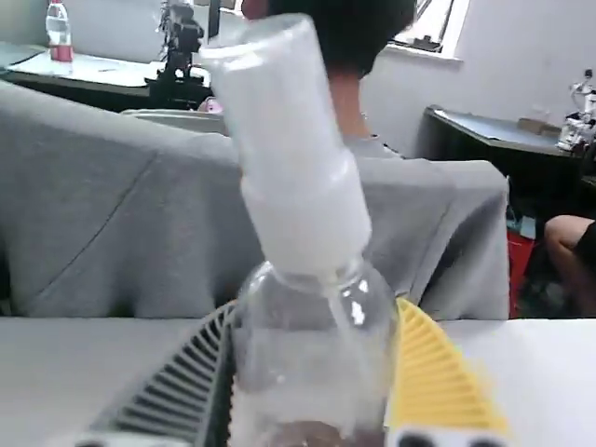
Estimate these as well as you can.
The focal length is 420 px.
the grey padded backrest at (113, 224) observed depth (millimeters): 322
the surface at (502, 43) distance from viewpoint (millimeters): 2262
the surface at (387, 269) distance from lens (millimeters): 383
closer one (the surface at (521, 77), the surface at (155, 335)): surface at (155, 335)
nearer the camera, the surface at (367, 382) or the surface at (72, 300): surface at (367, 382)
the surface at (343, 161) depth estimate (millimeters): 90
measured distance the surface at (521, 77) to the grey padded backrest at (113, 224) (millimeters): 2576
